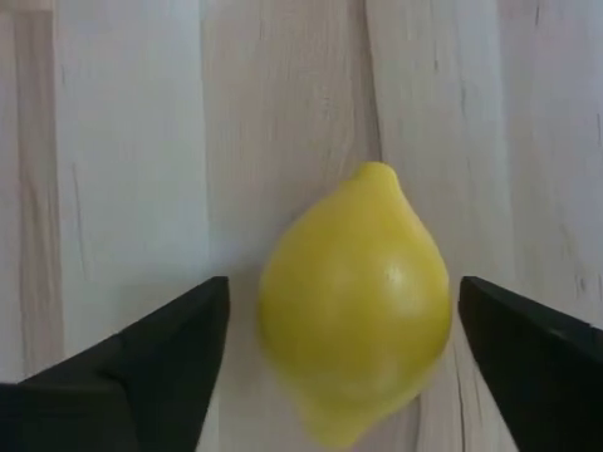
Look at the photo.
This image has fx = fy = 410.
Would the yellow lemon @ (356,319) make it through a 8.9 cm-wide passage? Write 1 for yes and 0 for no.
1
